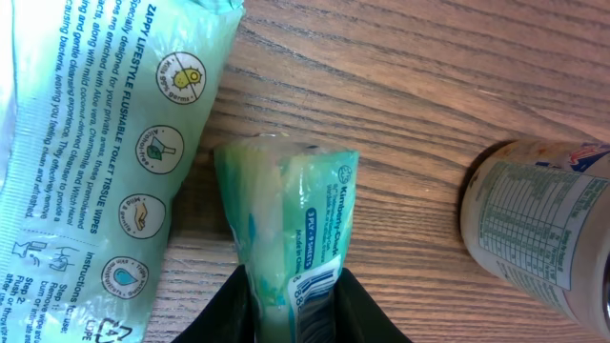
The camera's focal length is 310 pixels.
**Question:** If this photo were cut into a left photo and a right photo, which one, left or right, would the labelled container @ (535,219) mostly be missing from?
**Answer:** Left.

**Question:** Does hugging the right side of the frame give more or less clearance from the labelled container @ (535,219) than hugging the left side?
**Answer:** Less.

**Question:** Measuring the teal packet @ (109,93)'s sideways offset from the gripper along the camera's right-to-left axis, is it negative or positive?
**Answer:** Positive.

